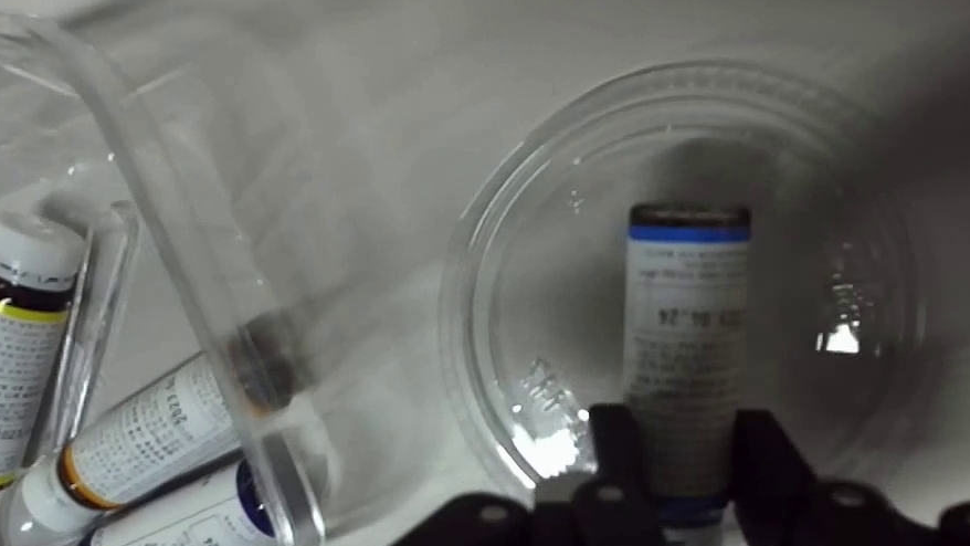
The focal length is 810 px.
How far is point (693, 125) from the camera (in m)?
0.200
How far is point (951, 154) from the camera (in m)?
0.192
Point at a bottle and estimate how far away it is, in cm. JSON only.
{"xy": [11, 325], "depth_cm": 21.6}
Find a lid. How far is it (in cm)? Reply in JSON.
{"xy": [35, 248], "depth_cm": 21.3}
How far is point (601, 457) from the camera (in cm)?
14.4
